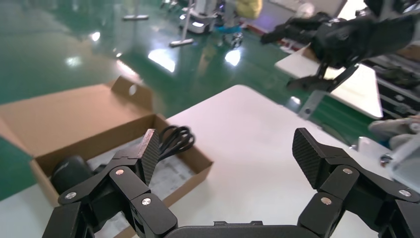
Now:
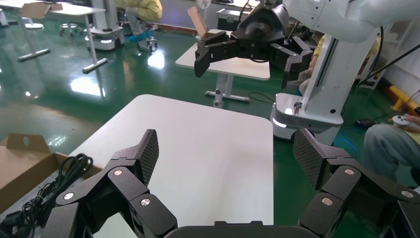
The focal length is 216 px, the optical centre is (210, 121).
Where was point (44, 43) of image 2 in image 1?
[145, 10]
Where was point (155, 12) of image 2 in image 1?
[253, 11]
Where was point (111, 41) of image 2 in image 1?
[202, 26]
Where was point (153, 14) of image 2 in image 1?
[250, 12]
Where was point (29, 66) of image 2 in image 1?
[127, 26]
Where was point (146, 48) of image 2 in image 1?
[229, 43]
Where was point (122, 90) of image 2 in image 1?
[194, 74]
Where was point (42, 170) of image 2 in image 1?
[137, 128]
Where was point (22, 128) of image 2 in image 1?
[105, 76]
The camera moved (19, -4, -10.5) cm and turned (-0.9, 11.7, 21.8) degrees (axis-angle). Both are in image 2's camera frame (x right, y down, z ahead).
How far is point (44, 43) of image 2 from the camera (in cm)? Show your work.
Match in image 1: (145, 10)
Lens distortion: small
Corrected for the turn = (145, 10) rotated by (0.9, -11.7, -21.8) degrees = (50, 38)
Disparity in x = 50 − 44 = 6 px, too small to triangulate
Estimated depth ≈ 384.0 cm
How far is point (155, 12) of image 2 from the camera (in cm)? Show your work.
Match in image 1: (253, 11)
Lens distortion: small
Corrected for the turn = (253, 11) rotated by (0.9, -11.7, -21.8) degrees = (165, 7)
Disparity in x = 165 − 155 = 10 px
Pixels from centre = 165 − 210 = -45 px
Depth = (focal length × move right − pixels from centre × move ahead) / disparity = (216 × 19 − (-45) × (-10.5)) / 10 = (4104 − 472.5) / 10 = 3631.5 / 10 = 363.1 cm
